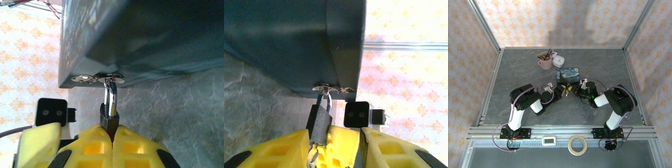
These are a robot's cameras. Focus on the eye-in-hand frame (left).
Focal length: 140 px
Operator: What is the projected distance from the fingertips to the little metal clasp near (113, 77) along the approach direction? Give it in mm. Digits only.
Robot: 16
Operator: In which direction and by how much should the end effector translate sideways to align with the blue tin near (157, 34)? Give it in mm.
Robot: right 14
